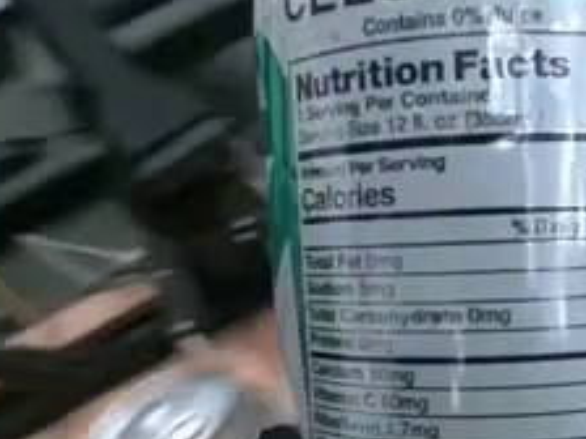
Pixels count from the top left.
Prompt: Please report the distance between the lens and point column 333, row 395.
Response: Roughly 9 centimeters.

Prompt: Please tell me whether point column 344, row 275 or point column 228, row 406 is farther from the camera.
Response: Point column 228, row 406.

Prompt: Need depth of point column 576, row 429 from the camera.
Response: Roughly 8 centimeters.

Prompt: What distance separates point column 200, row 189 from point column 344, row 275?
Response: Roughly 55 centimeters.

